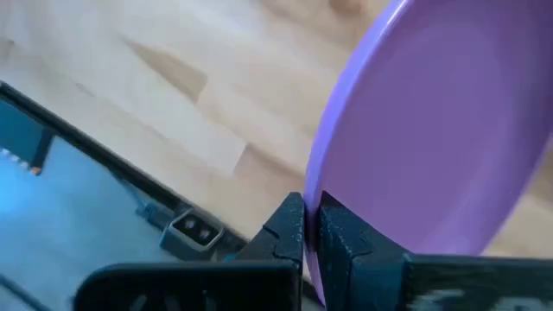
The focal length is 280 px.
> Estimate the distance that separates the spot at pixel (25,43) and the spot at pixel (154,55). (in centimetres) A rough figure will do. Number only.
18
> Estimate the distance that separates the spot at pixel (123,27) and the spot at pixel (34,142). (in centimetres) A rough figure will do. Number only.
19
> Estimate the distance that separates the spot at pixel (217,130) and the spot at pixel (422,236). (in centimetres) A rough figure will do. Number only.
21
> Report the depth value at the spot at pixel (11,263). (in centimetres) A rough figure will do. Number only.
110
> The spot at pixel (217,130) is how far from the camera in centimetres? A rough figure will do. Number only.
30
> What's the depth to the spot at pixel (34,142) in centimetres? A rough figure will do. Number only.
35
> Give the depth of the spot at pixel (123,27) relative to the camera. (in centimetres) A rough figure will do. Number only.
30
